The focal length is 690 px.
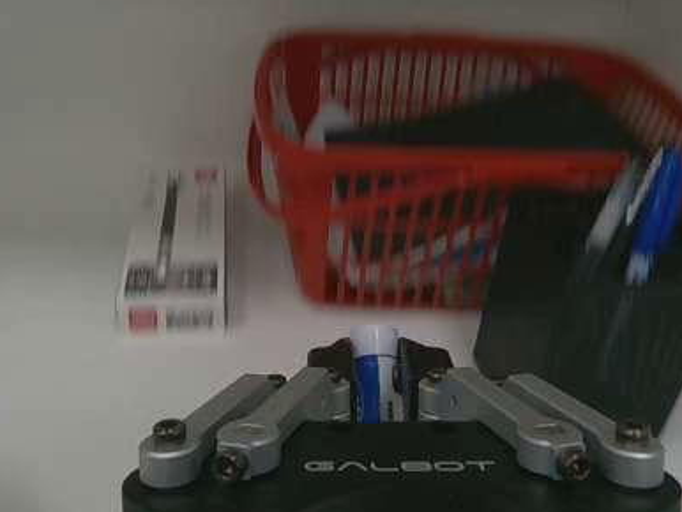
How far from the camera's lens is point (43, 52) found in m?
0.461

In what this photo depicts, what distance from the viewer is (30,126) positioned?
0.493m

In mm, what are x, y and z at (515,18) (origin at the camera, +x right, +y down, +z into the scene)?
(121, -165, 469)

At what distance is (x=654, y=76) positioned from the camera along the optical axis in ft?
1.412

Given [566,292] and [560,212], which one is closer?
[566,292]

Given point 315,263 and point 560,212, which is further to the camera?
point 315,263

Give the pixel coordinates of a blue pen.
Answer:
[377,362]

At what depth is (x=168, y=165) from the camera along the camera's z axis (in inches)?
20.29

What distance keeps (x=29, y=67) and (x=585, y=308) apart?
1.298ft

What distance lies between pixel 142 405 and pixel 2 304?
0.373ft

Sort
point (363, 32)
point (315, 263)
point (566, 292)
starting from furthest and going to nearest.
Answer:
1. point (363, 32)
2. point (315, 263)
3. point (566, 292)

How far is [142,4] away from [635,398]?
0.373m

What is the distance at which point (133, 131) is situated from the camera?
1.639 ft

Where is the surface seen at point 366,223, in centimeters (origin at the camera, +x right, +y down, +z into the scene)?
(1.3, -1.7, 35.5)

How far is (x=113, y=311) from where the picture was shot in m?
0.393

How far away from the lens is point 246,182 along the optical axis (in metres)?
0.505

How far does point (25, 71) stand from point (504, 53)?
0.332 m

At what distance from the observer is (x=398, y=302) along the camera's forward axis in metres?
0.403
